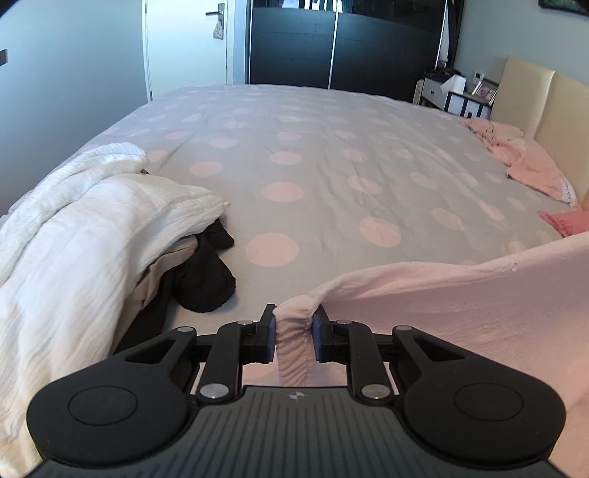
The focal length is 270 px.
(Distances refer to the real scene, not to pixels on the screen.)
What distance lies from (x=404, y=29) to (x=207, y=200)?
91.24 inches

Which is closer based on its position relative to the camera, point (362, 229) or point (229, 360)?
point (229, 360)

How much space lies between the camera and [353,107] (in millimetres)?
1015

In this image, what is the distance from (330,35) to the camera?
1.697 m

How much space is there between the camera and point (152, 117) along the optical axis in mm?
807

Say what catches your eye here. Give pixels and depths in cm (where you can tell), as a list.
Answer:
- pink garment (460,305)
- bed (313,154): 61.1 cm

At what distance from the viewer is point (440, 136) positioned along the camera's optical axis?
0.888 meters

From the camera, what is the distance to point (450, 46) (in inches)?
62.76

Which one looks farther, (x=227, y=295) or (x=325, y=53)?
(x=325, y=53)

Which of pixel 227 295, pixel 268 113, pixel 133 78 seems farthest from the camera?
pixel 133 78

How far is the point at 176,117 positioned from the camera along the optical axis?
0.794 m

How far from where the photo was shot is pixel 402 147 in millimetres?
723

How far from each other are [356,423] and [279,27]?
242.0 cm

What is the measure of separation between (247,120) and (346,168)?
15.53 inches

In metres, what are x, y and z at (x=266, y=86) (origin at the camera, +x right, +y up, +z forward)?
(-0.157, 0.796, 1.201)

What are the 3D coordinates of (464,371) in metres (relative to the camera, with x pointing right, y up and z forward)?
(0.046, -0.035, 0.060)

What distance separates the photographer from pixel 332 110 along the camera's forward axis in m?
0.935

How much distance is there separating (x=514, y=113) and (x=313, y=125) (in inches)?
49.56
